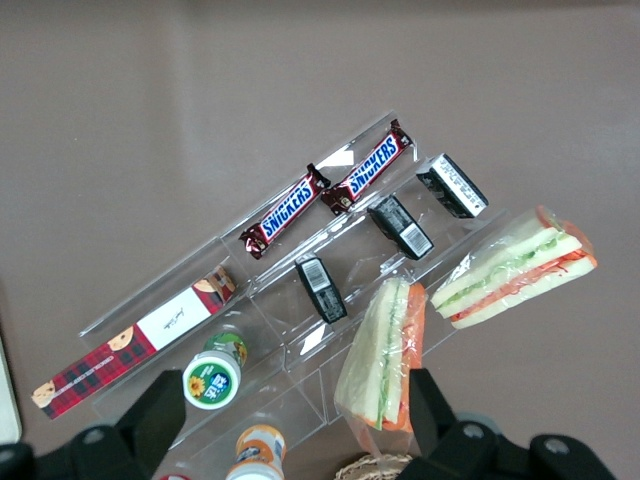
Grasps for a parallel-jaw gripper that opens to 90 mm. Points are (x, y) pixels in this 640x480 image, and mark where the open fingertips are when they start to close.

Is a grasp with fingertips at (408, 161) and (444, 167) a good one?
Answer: No

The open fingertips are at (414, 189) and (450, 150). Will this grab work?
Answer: Yes

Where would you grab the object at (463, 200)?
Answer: [[424, 199], [458, 159]]

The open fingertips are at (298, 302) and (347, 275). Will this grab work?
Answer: Yes

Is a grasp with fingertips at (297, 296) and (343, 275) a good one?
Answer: Yes

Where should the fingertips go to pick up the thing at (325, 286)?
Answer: [[300, 296], [340, 274]]

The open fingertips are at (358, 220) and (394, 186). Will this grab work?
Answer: Yes

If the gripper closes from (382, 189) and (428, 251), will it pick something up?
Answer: No

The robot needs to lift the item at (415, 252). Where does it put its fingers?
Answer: [[379, 241], [414, 212]]

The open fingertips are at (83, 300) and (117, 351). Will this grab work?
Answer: No

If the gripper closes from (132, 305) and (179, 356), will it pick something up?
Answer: Yes

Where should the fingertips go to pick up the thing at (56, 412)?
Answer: [[128, 317], [158, 359]]

